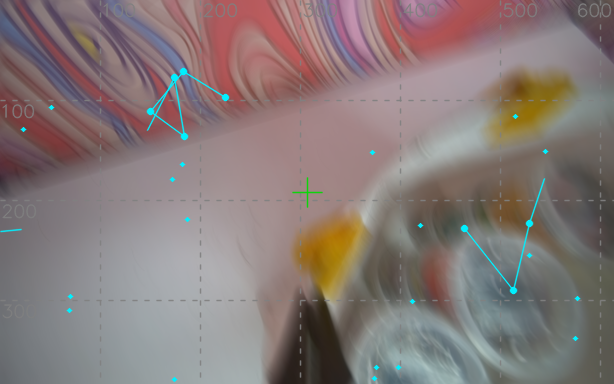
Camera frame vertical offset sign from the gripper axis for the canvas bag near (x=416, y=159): Up.
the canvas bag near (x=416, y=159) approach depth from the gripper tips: 2 inches.
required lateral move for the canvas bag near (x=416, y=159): Right.
